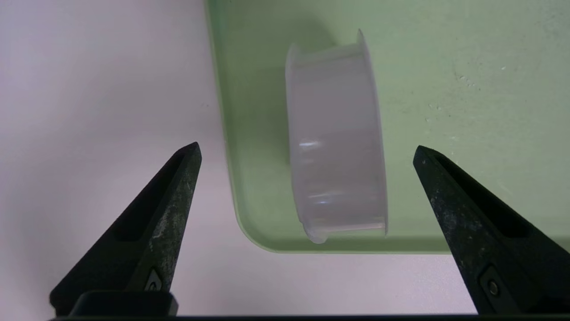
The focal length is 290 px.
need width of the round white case 34 mm
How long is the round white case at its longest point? 78 mm
